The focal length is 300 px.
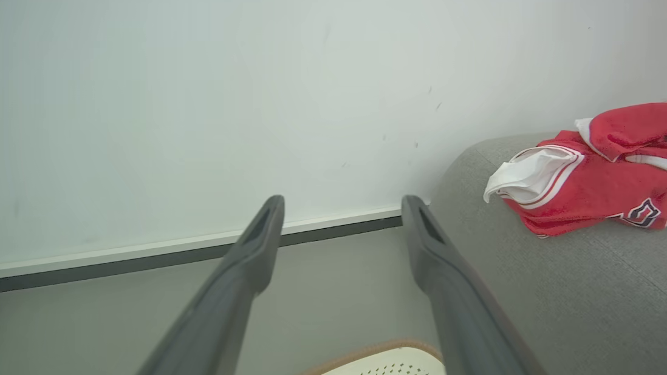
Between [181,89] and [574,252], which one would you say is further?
[181,89]

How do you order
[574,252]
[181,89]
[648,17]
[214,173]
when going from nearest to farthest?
[574,252] → [181,89] → [214,173] → [648,17]

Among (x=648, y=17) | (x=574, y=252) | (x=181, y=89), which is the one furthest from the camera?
(x=648, y=17)

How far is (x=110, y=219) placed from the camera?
1.768 ft

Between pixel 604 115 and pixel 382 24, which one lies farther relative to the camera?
pixel 382 24

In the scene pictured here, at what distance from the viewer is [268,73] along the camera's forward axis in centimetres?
49.2

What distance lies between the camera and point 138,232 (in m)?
0.572

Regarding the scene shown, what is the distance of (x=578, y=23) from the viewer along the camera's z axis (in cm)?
62.5

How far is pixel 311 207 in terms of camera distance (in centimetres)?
67.6

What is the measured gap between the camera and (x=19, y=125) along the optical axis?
41.8cm

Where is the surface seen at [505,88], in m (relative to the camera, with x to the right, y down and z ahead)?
(0.401, -0.230, 0.664)

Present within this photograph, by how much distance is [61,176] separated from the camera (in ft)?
1.554

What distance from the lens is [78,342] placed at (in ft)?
1.592

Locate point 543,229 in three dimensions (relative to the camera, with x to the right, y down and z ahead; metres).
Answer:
(0.291, 0.058, 0.389)

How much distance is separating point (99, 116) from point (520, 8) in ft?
2.568

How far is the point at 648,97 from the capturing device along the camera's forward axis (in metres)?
0.852

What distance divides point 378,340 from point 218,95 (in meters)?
0.525

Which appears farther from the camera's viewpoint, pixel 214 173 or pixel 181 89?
pixel 214 173

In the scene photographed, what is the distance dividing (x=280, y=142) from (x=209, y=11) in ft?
0.771

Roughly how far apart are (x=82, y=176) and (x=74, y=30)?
0.747 feet

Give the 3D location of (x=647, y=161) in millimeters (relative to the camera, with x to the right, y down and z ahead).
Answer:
(388, -33, 332)

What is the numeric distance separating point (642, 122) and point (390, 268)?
1.670 feet

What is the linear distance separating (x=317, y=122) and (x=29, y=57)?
42.6 centimetres
